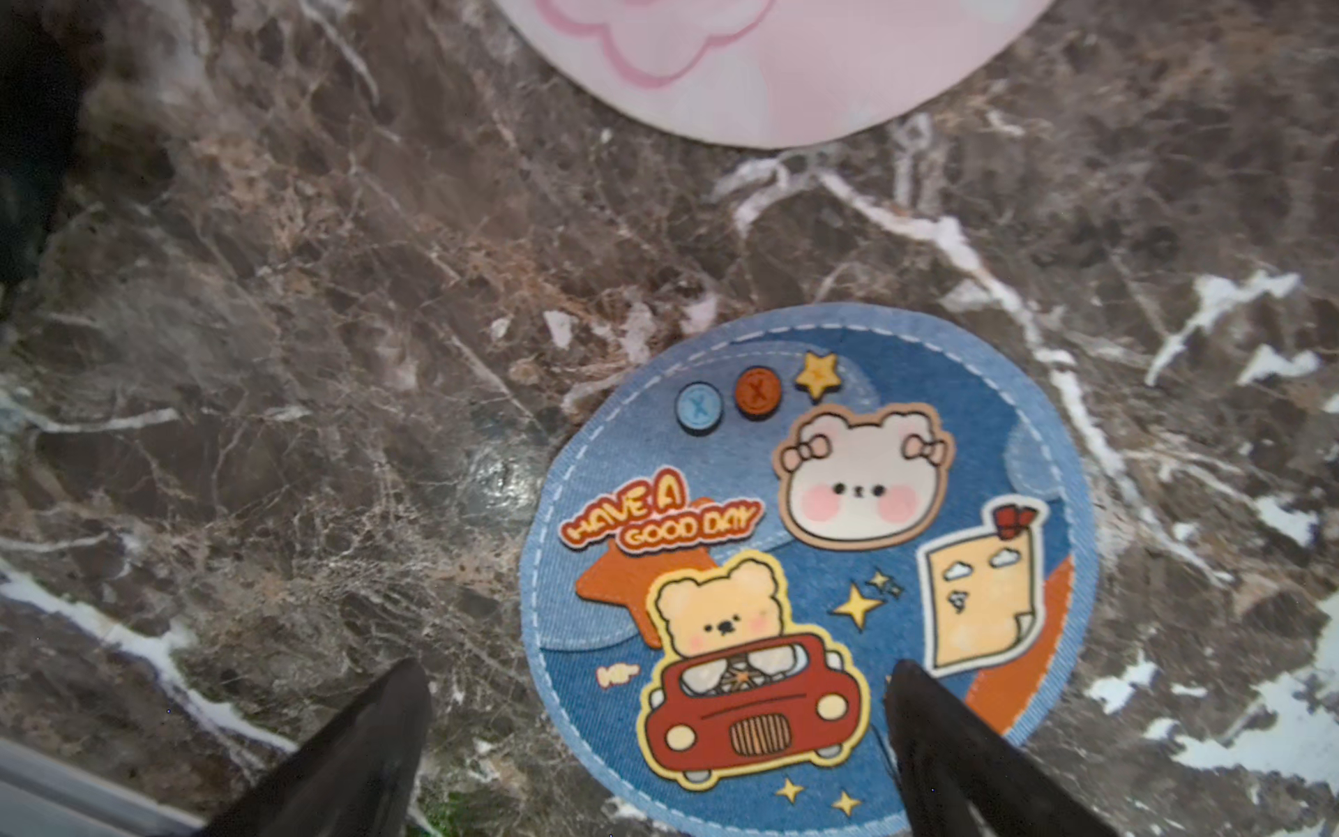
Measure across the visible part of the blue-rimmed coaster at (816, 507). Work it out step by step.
Physical size ≈ 18.1 cm
Opposite edges: (522, 570), (1097, 570)
Size in the image = 1097 - 522 = 575 px
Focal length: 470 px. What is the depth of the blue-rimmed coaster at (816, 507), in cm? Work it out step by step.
Depth = focal length · physical size / size in the image = 470 · 18.1 / 575 = 14.8 cm
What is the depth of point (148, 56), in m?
0.120
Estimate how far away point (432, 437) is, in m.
0.141
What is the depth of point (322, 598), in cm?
15.3
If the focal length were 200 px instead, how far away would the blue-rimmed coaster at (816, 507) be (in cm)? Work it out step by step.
Depth = focal length · physical size / size in the image = 200 · 18.1 / 575 = 6.3 cm
